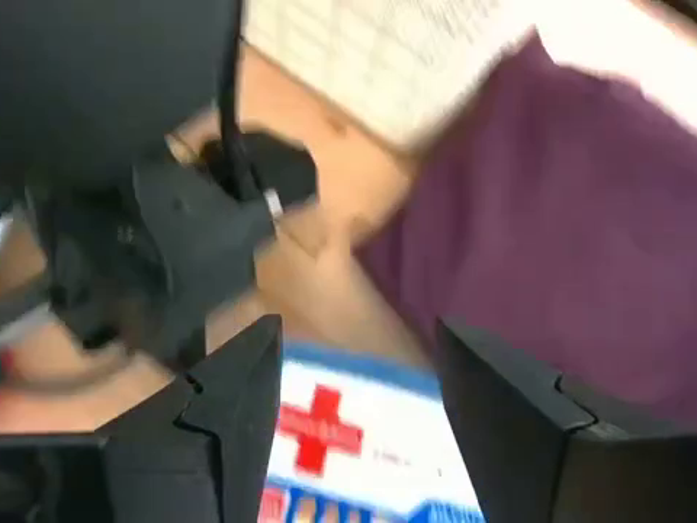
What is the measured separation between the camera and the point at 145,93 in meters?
0.109

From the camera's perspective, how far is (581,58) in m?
0.371

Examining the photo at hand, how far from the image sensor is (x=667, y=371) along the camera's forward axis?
0.801ft

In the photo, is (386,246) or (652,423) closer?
(652,423)

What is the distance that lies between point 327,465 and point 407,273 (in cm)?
11.1

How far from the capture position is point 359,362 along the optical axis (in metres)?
0.263

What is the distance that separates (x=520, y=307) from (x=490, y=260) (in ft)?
0.092

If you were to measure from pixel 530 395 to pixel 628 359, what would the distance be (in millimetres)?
210

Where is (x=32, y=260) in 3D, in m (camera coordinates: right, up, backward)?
(-0.190, 0.000, -0.272)

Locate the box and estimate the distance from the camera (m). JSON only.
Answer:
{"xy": [327, 427], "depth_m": 0.248}

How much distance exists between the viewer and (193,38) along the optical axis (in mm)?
106

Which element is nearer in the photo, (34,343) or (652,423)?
(652,423)

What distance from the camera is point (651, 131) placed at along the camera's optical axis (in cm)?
23.8

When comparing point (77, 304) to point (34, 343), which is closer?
point (77, 304)

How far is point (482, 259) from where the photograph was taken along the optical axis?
24.9 cm

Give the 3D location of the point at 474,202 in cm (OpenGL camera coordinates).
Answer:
(6.6, 3.1, -25.3)

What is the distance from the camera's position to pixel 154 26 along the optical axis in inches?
3.96

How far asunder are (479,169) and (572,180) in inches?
1.82
